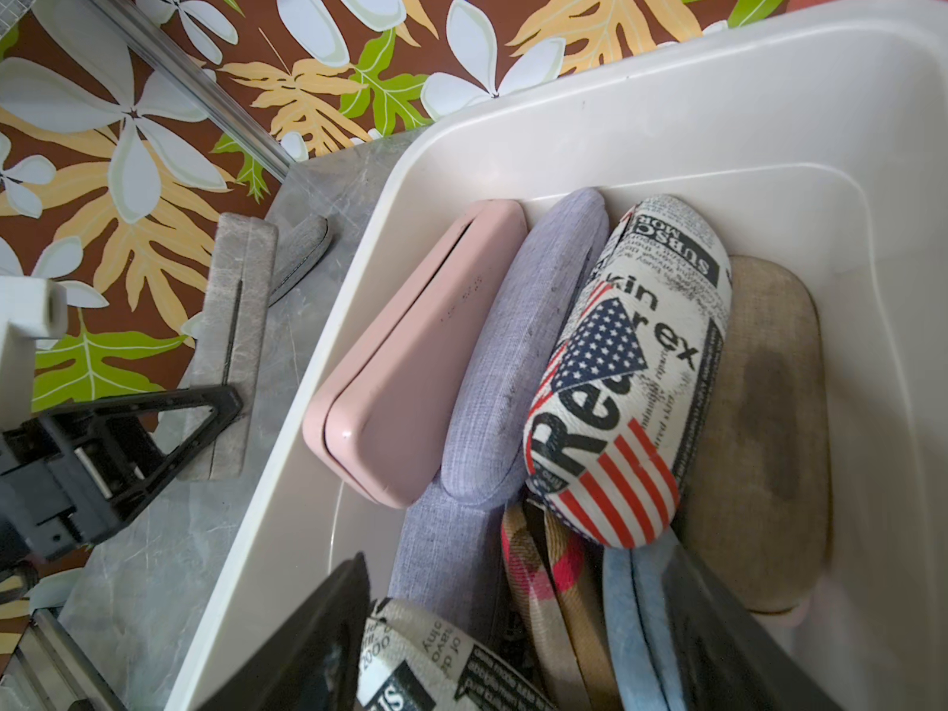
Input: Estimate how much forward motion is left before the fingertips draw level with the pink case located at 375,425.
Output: Roughly 7 centimeters.
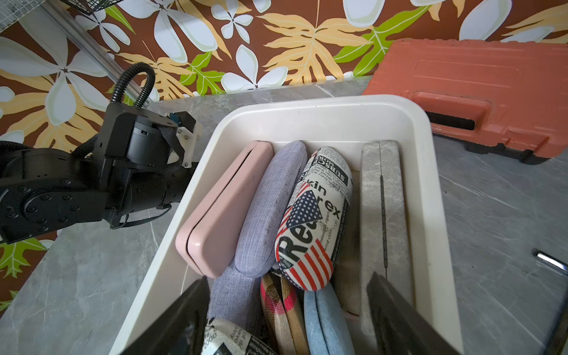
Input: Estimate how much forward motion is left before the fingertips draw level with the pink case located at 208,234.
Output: Roughly 8 centimeters.
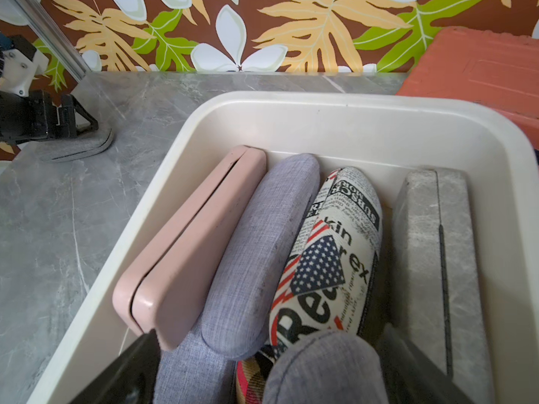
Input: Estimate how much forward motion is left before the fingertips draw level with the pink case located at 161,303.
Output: Roughly 4 centimeters.
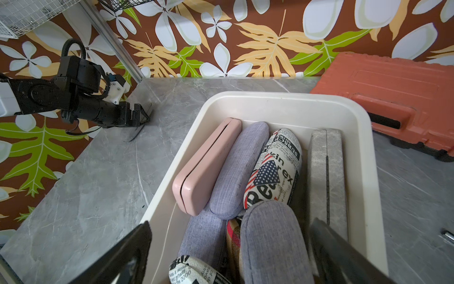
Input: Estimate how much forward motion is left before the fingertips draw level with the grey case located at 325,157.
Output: Roughly 11 centimeters.
